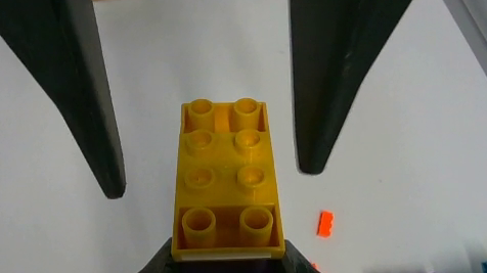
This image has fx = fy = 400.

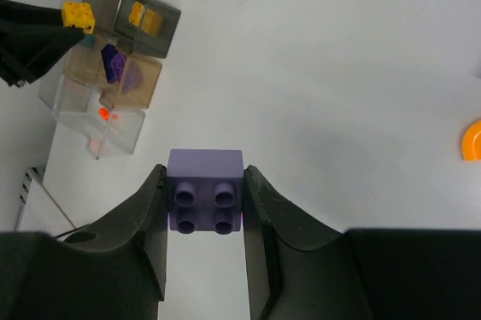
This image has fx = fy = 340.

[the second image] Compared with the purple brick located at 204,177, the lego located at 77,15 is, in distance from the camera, farther.
